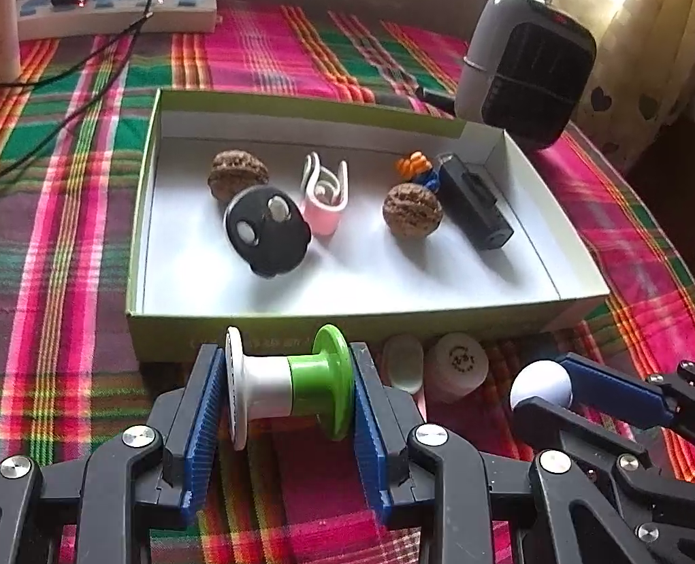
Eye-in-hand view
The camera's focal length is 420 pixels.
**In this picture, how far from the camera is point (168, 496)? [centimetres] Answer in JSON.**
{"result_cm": 6.6}

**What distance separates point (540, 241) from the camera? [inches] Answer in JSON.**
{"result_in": 10.2}

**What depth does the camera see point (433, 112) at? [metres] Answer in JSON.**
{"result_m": 0.335}

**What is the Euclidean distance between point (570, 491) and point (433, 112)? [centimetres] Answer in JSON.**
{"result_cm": 32.8}

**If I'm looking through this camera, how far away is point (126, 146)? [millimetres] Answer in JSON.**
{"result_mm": 211}

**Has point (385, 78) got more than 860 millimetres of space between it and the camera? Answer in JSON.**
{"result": false}

